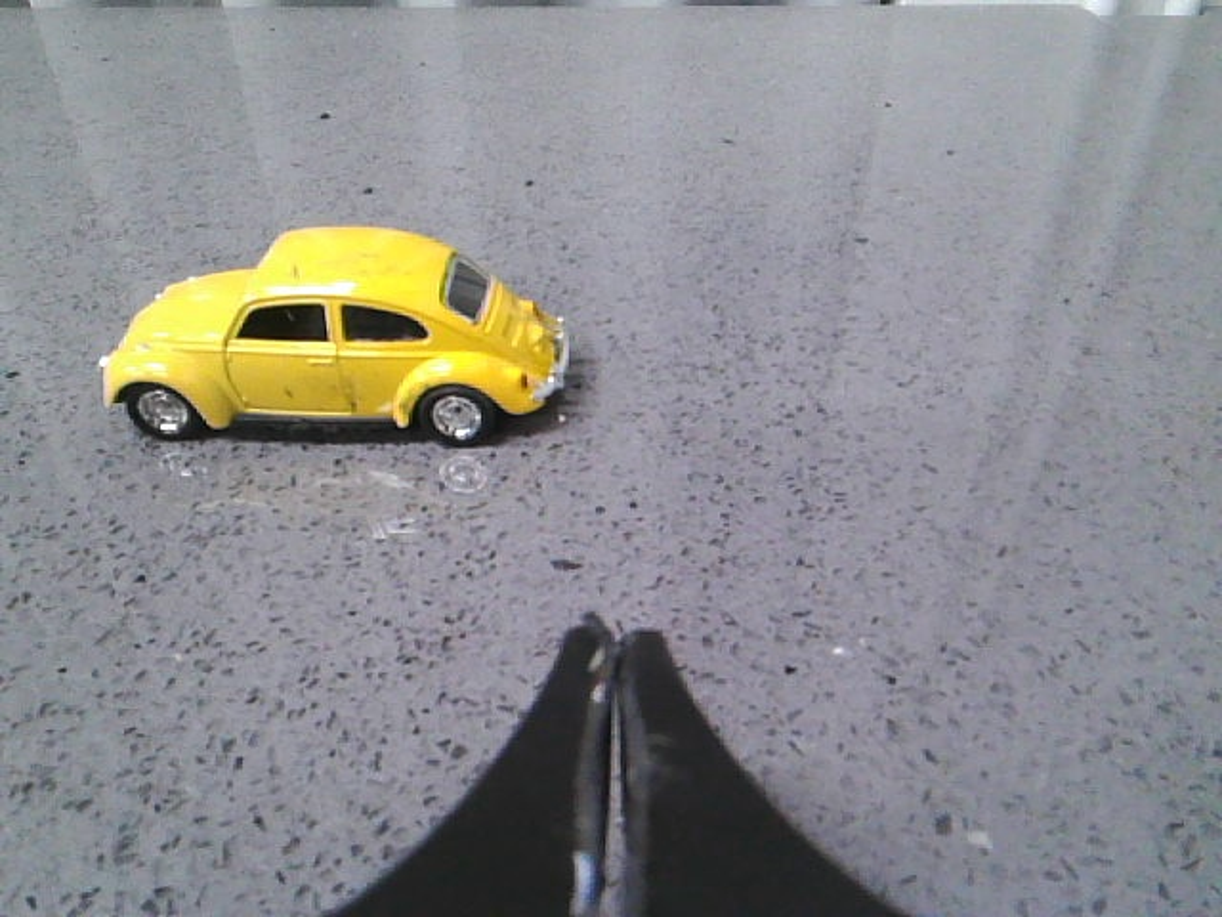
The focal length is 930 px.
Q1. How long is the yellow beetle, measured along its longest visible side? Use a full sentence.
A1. Physically, the yellow beetle is about 10.8 cm in length.

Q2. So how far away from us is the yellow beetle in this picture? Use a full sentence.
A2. The distance between the camera and the yellow beetle comes out to 21.6 cm.

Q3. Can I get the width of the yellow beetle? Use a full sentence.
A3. A grasp on the yellow beetle requires a jaw opening of about 4.8 cm.

